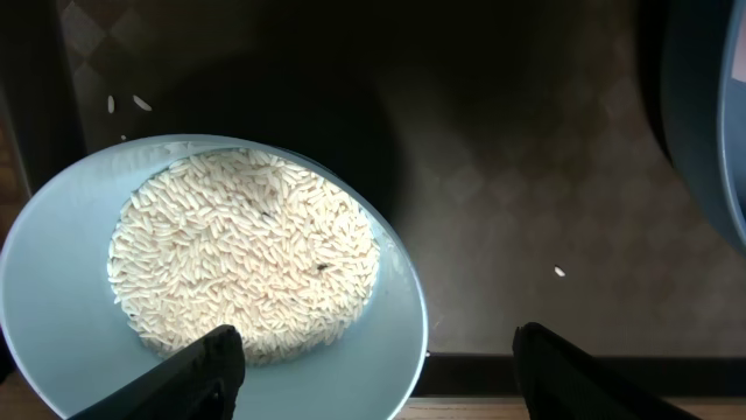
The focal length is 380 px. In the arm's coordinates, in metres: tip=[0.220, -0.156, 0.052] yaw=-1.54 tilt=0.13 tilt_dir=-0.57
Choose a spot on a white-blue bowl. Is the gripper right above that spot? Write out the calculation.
White-blue bowl: pixel (82, 355)
Going straight down, the gripper lands at: (363, 254)
Error right in the picture ≈ -0.094 m
Error up in the picture ≈ -0.024 m
Picture right, in the arm's axes = (cos(yaw), sin(yaw)) = (cos(-1.54), sin(-1.54)) = (0.031, -1.000)
Picture up, in the arm's axes = (-sin(yaw), cos(yaw)) = (1.000, 0.031)
Move = error right × picture right + error up × picture up = -0.094 × (0.031, -1.000) + (-0.024) × (1.000, 0.031) = (-0.027, 0.093) m
Target = tip + move = (0.220, -0.156) + (-0.027, 0.093) = (0.193, -0.063) m
Length of the move = √((-0.027)² + 0.093²) = 0.097 m
Lined up (within 0.02 m)? 0.097 ≥ 0.02, so no
